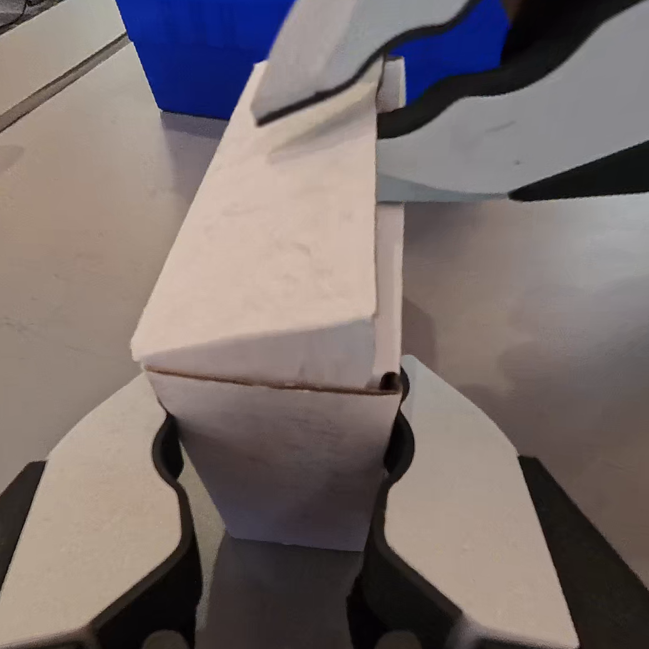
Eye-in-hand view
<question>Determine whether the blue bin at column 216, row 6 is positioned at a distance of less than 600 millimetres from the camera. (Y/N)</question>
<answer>Y</answer>
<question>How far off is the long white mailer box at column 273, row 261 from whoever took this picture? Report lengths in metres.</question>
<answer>Looks like 0.092 metres.</answer>
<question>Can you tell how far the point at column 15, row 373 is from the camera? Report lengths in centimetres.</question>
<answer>The depth is 21.7 centimetres.</answer>
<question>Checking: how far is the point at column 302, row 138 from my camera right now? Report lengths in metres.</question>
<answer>Roughly 0.121 metres from the viewpoint.</answer>
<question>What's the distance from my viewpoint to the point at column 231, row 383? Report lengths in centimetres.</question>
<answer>Close to 8.8 centimetres.</answer>
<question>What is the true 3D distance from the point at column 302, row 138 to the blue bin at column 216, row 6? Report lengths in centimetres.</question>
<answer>Somewhere around 27.3 centimetres.</answer>
